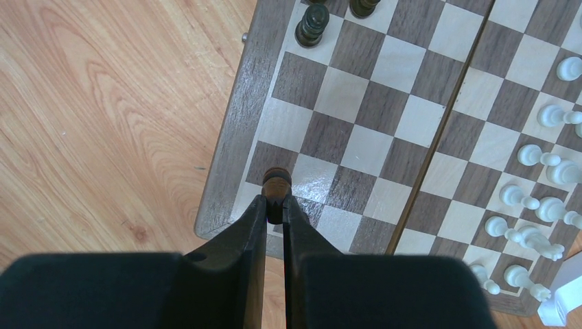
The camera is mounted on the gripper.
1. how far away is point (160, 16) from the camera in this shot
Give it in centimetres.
20.4 centimetres
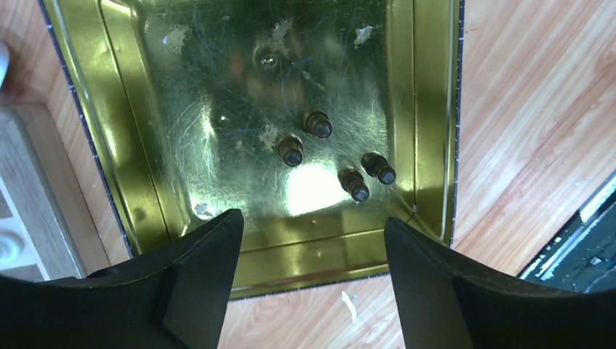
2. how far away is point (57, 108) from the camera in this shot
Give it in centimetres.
17.6 centimetres
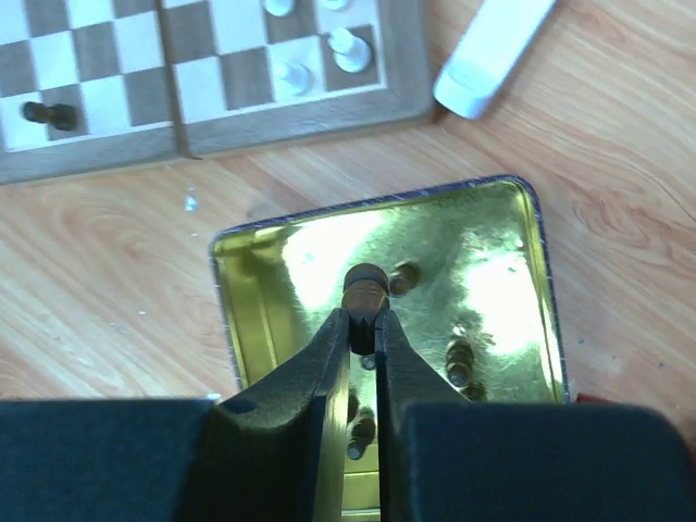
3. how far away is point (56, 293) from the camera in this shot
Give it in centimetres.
35.2 centimetres
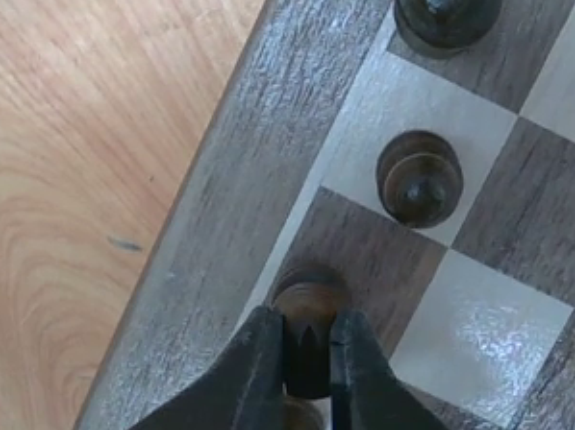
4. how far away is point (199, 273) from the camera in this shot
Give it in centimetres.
17.9 centimetres
